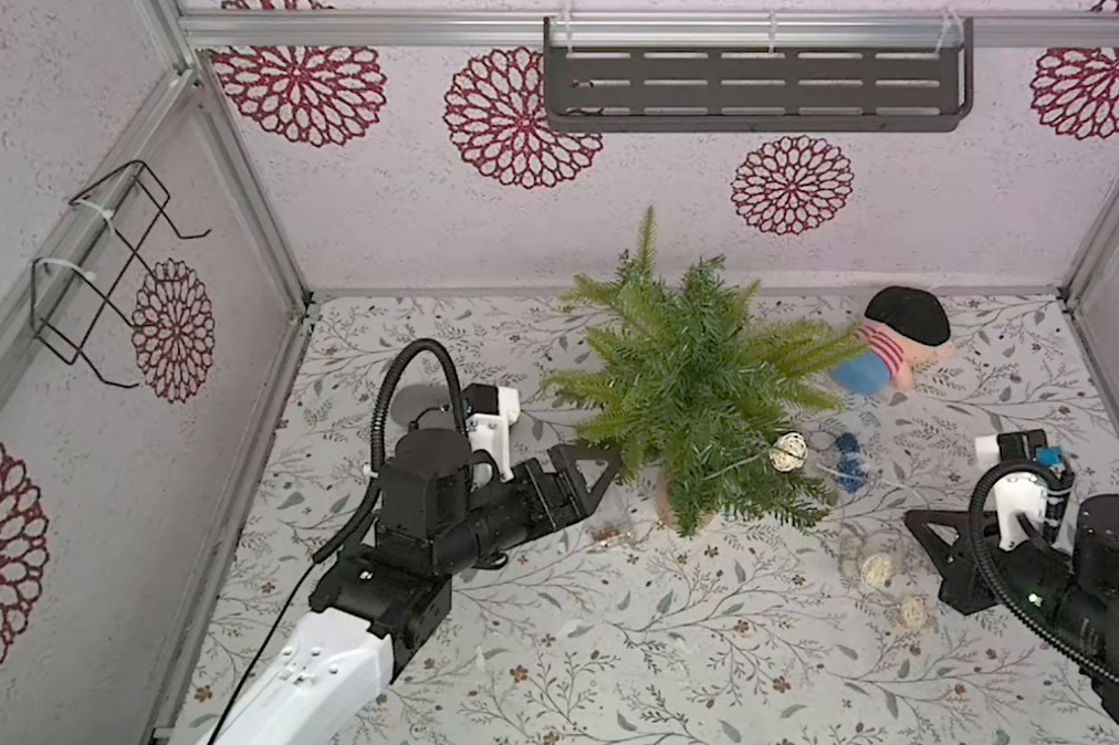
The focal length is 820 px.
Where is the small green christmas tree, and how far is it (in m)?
(693, 386), 0.769 m
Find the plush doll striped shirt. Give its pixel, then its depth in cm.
(903, 329), 109.1 cm
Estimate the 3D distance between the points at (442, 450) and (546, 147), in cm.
59.0
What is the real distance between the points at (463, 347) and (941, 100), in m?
0.704
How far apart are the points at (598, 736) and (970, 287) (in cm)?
86.0
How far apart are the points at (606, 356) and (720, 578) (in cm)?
32.2
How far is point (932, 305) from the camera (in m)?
1.104
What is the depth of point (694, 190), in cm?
115.1
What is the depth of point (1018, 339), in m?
1.191
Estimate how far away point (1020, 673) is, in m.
0.881
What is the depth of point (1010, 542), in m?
0.641
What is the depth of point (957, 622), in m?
0.919
